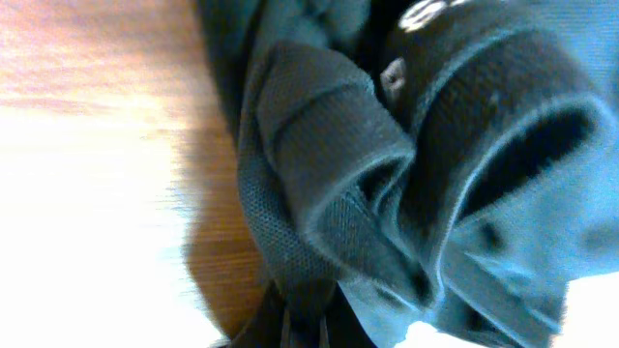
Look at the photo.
Between the spot at pixel (342, 299) and the spot at pixel (85, 296), the one more in the foreground is the spot at pixel (342, 299).
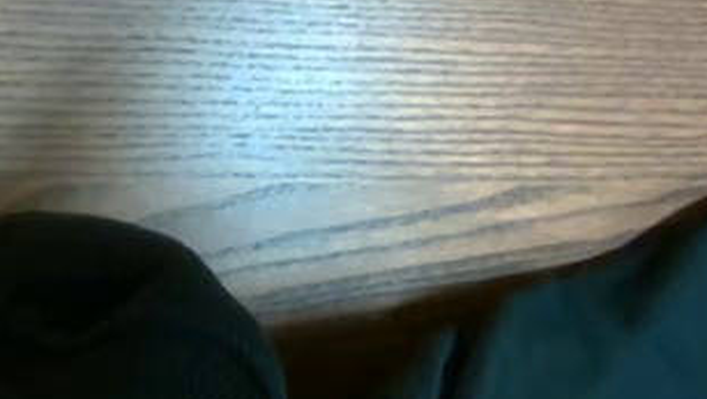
Between the spot at pixel (275, 49) and the spot at pixel (675, 314), the one more in the foreground is the spot at pixel (275, 49).
